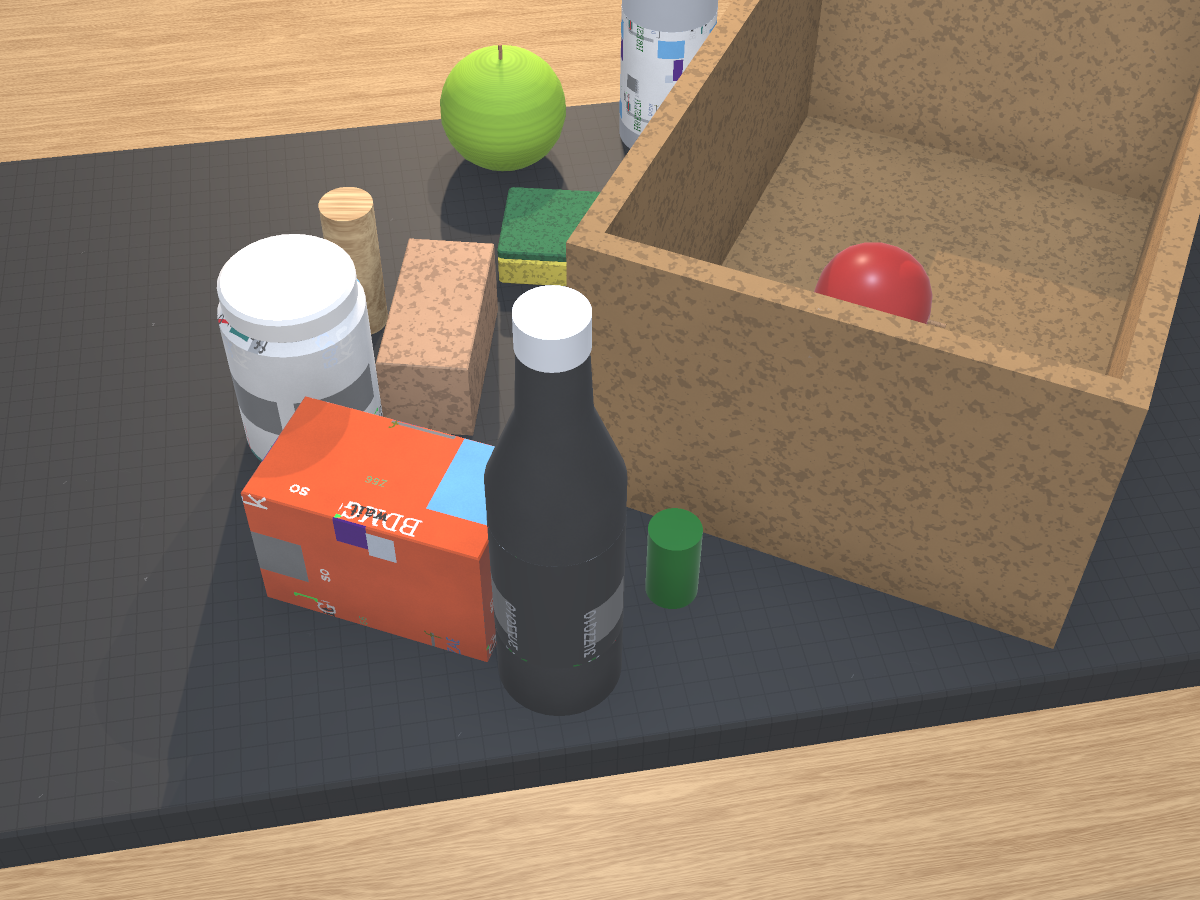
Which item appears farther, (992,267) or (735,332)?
(992,267)

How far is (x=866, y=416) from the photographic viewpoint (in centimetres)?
68.8

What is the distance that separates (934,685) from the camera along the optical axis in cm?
73.2

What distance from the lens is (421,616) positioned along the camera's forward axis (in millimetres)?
728

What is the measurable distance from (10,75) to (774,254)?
66.68 inches

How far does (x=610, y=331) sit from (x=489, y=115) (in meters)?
0.282

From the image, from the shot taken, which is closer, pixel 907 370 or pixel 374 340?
pixel 907 370

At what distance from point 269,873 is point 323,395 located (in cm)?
77.6

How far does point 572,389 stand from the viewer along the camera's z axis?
580 millimetres

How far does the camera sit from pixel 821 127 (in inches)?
40.40

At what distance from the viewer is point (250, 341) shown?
29.42 inches

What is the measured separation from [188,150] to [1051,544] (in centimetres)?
62.2

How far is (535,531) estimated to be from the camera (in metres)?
0.618

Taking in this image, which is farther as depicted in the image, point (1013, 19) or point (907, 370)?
point (1013, 19)

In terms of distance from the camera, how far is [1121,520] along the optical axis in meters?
0.801

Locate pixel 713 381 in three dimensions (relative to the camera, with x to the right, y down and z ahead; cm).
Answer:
(5.3, -3.2, 71.2)

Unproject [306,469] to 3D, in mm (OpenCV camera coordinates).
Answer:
(-138, 9, 713)
